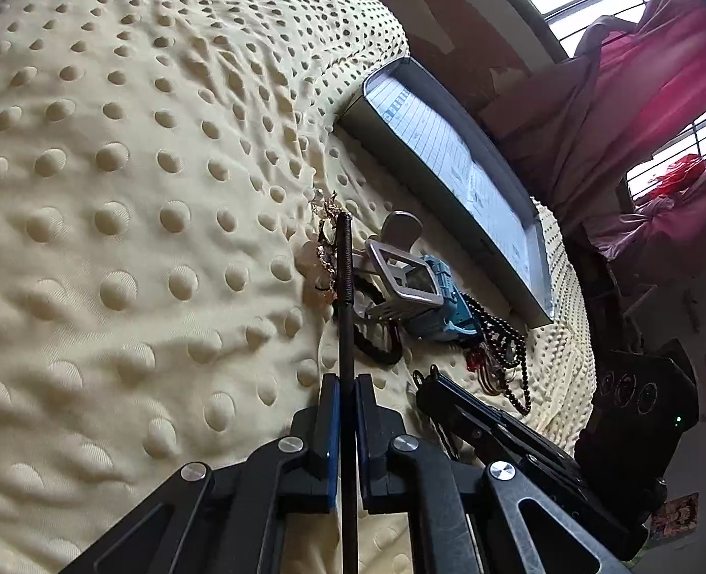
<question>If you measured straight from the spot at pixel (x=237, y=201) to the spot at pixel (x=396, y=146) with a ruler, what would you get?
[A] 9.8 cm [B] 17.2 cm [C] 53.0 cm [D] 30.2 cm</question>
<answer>[B] 17.2 cm</answer>
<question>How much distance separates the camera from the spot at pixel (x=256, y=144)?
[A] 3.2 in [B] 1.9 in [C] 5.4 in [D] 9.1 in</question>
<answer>[C] 5.4 in</answer>
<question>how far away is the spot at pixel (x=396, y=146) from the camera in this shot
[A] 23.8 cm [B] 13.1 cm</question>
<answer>[A] 23.8 cm</answer>
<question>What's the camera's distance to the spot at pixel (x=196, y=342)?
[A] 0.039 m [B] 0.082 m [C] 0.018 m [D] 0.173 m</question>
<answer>[B] 0.082 m</answer>
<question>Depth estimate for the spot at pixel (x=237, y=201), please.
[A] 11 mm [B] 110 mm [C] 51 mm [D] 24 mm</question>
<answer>[B] 110 mm</answer>
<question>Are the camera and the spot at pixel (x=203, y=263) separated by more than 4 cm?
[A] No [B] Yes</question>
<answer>[B] Yes</answer>
